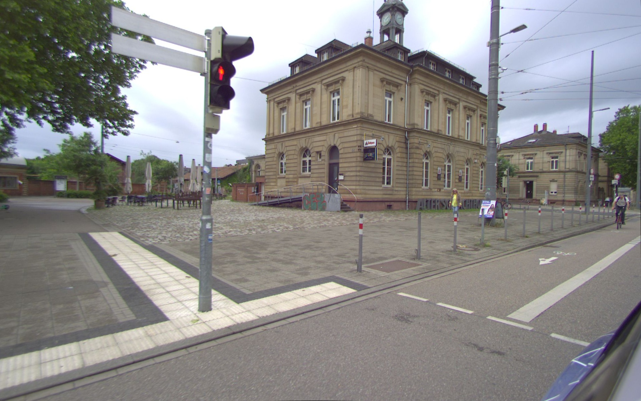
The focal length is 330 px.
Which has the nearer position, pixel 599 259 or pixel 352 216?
pixel 599 259

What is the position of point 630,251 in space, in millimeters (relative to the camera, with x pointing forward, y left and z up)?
(9708, -9218, -1529)

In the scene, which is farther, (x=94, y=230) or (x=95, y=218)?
(x=95, y=218)

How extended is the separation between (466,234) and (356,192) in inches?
397

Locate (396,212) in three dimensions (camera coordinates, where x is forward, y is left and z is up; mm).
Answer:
(21435, -5174, -954)

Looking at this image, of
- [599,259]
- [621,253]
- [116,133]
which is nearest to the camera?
[599,259]

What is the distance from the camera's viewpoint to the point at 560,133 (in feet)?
182

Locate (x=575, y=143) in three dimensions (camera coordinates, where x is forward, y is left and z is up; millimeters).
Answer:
(51660, -40359, 7911)

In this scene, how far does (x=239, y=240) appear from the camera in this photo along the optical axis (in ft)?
33.7

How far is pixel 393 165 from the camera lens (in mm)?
24007

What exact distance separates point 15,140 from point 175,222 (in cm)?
2518

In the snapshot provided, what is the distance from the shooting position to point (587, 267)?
723cm

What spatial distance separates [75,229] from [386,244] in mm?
11706

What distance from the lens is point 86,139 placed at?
40.8m

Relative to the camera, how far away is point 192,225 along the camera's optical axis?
1433 cm

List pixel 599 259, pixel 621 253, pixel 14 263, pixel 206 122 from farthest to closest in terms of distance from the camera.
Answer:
1. pixel 621 253
2. pixel 599 259
3. pixel 14 263
4. pixel 206 122

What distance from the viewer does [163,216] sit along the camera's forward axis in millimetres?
19126

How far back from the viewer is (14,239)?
31.9 ft

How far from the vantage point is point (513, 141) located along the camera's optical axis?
5927cm

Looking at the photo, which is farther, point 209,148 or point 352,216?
point 352,216

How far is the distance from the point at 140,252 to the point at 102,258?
2.87 ft

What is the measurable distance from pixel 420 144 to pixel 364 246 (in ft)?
57.8

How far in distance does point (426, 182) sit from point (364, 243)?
18523 millimetres
